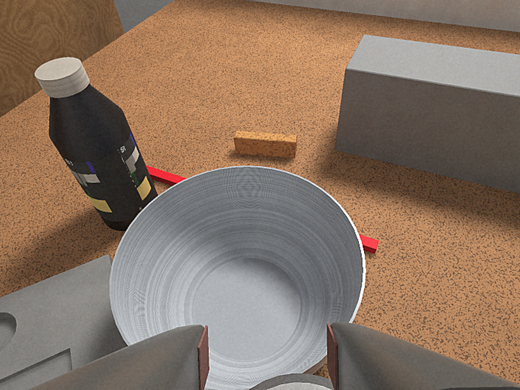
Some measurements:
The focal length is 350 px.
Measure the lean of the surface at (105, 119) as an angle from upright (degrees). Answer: Around 27°.
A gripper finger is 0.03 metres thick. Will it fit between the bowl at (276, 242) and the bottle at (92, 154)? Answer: Yes.
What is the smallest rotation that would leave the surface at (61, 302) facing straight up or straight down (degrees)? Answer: Around 0°.
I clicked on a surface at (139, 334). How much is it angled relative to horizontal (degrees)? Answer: Around 75°.
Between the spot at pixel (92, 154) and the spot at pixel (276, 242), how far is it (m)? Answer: Around 0.16 metres.
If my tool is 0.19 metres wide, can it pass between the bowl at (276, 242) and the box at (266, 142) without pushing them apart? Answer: No.
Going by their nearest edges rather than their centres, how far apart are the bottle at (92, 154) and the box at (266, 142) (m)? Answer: Around 0.10 metres.
